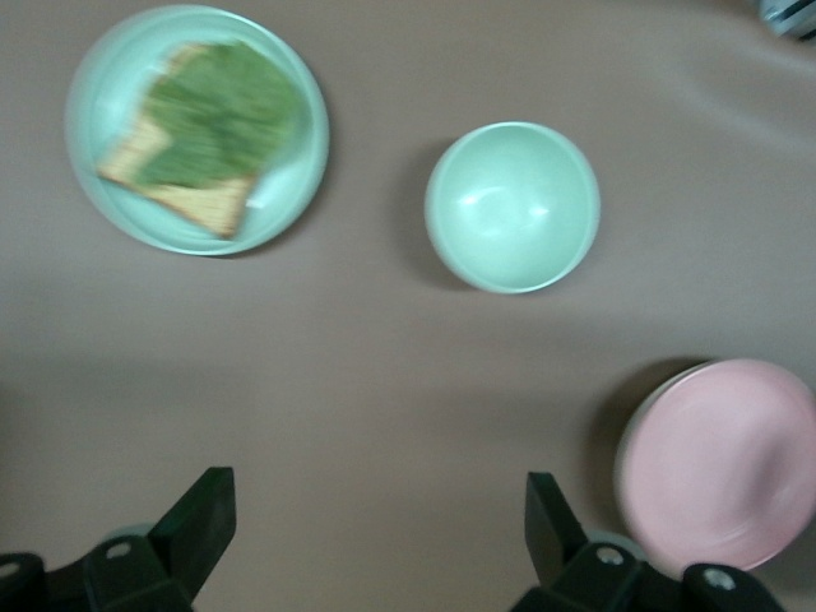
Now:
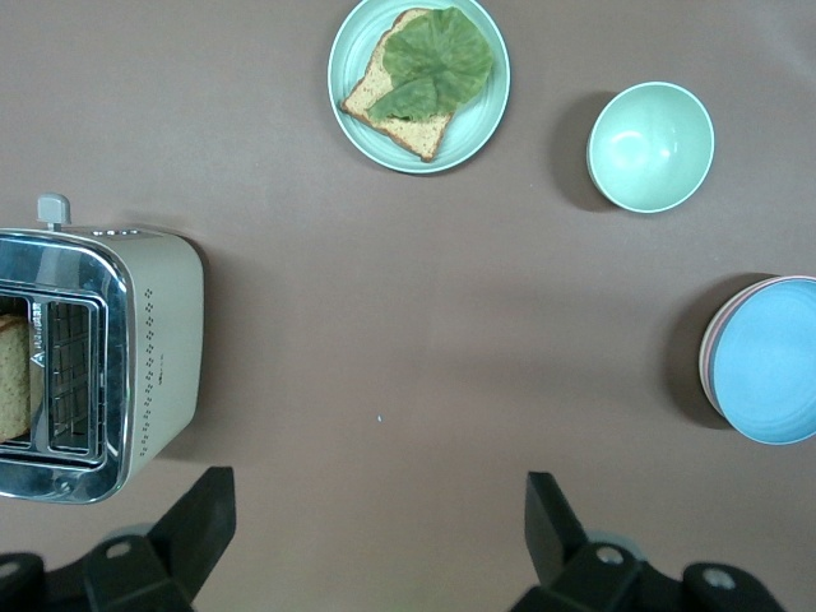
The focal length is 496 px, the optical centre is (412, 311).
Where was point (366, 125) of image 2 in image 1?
[135, 195]
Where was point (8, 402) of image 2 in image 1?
out of view
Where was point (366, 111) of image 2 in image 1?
[131, 177]
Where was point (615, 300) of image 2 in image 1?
[500, 406]
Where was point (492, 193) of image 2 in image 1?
[321, 275]
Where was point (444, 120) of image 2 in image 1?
[242, 184]
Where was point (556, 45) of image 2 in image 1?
[388, 84]
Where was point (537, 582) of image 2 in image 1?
on the gripper
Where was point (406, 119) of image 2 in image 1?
[184, 184]
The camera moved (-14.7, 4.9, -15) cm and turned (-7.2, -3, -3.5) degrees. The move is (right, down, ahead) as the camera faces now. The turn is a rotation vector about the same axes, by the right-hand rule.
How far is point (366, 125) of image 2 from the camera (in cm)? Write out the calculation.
Match in image 1: (135, 195)
Lens distortion: small
With the camera's turn undone = (135, 195) rotated by (7.2, 3, 3.5) degrees = (167, 115)
Parallax in x = 167 - 366 = -199 px
Pixels from centre = 167 - 412 = -245 px
Depth = (focal length * move right - pixels from centre * move ahead) / parallax = (496 * (-14.7) - (-245) * (-15)) / (-199) = (-7291.2 - 3675) / (-199) = -10966.2 / (-199) = 55.1 cm
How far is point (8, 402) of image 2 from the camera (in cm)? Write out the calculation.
Match in image 1: out of view, so can't triangulate
Depth: about 43.2 cm
